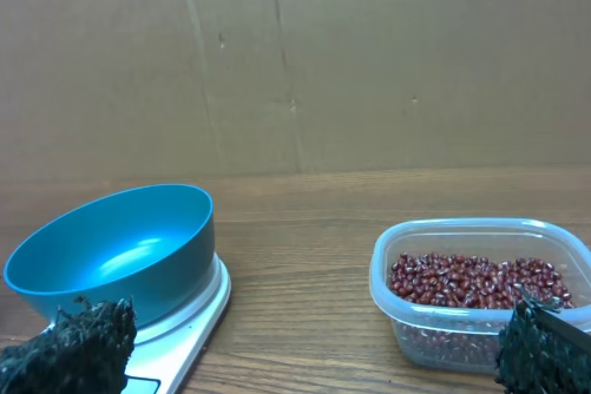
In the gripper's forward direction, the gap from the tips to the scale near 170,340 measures 15.9 centimeters.
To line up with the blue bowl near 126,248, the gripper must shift left.
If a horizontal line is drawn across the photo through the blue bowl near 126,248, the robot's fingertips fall below it.
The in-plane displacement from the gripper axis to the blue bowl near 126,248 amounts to 21.0 centimeters to the left and 16.0 centimeters down.
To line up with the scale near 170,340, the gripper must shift left.
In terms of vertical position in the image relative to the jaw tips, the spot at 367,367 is further down.
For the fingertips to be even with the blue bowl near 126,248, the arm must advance 26.3 centimeters.
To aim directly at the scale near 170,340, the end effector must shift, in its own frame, down.
